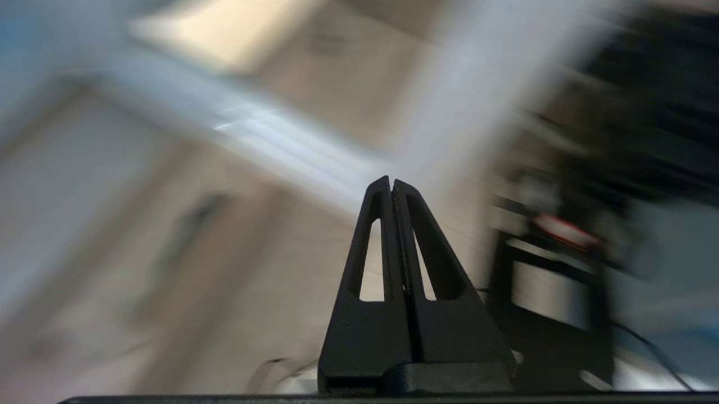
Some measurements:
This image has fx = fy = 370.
What depth would a depth sensor at the camera report for the surface at (109,178)?
37.9 cm

Range to the surface at (101,198)?
36.7 cm

From the camera, how far is the surface at (55,109)?
40.0 cm

Find the depth of the surface at (127,160).
39.4 cm

is the surface at (37,265) more distant from the lens than the surface at (160,161)
No

What's the distance to the surface at (63,100) from the camera position?
40.4 cm

Estimate the distance that separates the surface at (109,178) and the surface at (37,265).
10.3 cm

